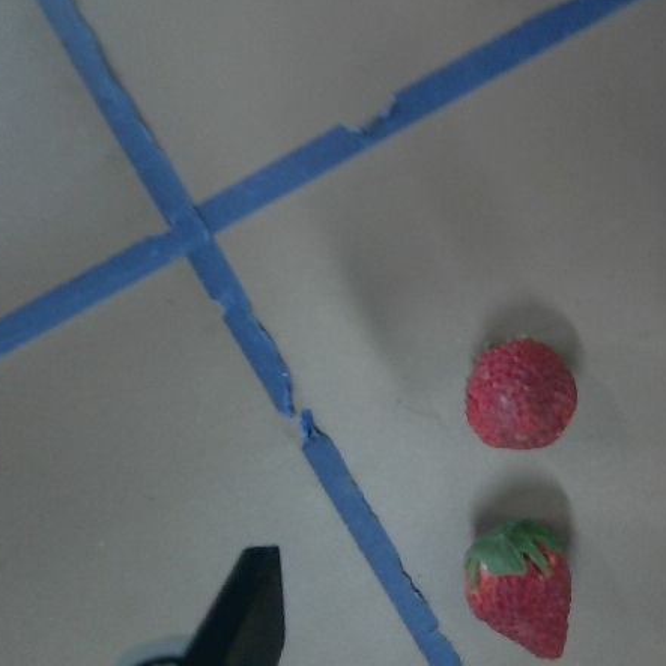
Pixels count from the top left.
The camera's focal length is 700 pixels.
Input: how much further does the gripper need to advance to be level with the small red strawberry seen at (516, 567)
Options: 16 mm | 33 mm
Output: 33 mm
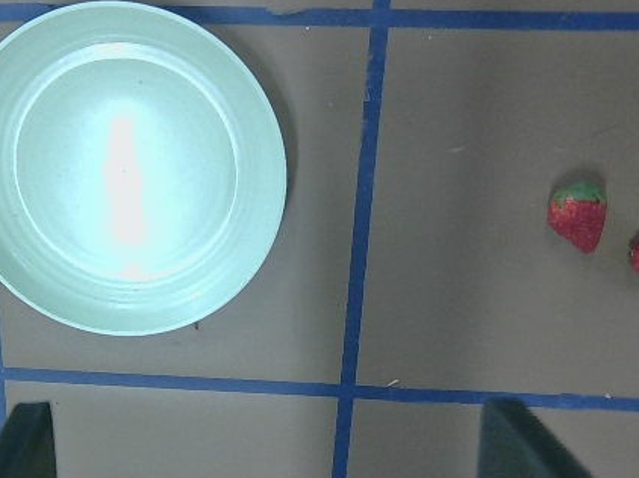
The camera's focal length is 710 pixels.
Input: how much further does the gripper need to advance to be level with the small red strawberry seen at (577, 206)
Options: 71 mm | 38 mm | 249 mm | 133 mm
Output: 249 mm
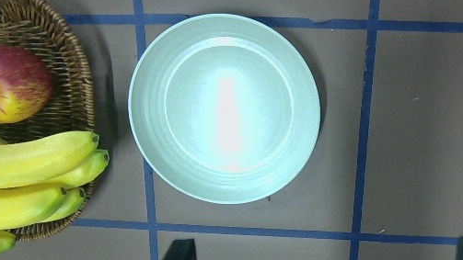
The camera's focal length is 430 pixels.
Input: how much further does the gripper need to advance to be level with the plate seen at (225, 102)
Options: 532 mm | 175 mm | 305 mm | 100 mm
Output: 305 mm
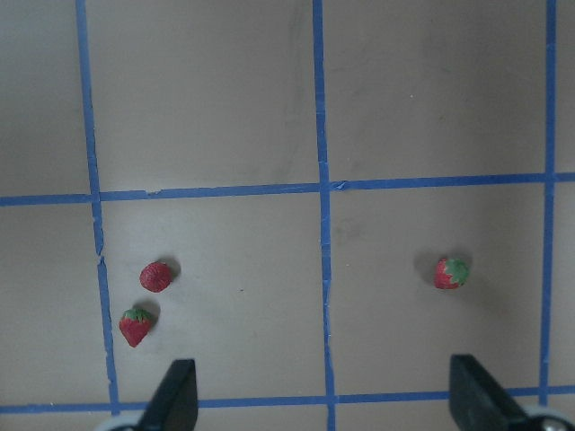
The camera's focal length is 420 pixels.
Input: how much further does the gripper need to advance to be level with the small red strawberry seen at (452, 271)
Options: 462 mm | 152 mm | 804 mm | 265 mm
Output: 265 mm
